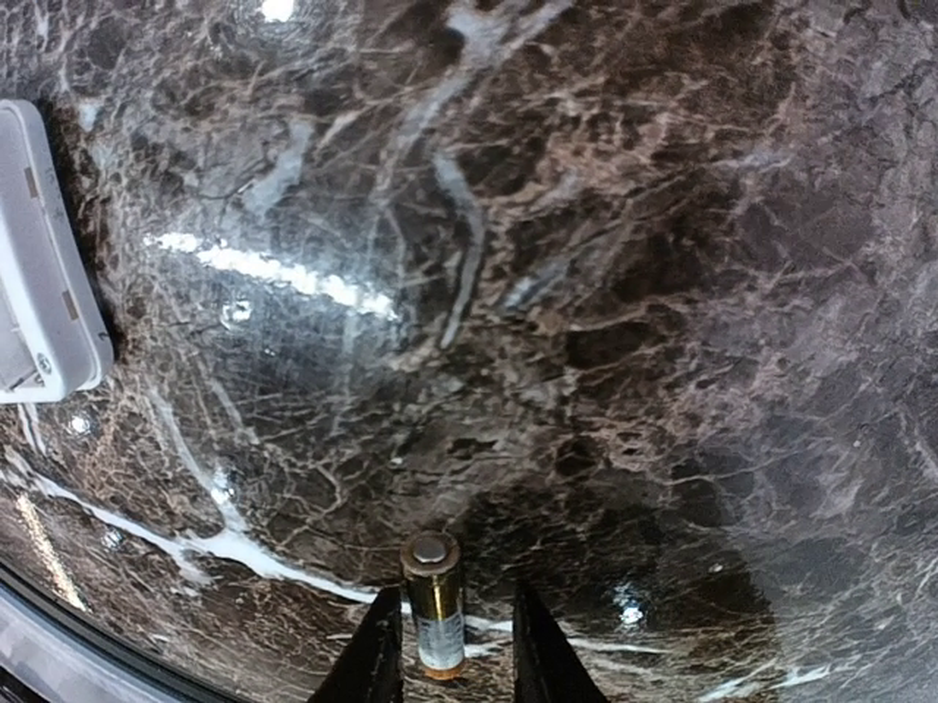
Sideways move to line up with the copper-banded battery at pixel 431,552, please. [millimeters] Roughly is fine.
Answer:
5 millimetres to the left.
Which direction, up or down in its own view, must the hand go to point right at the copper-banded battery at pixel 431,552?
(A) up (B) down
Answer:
(A)
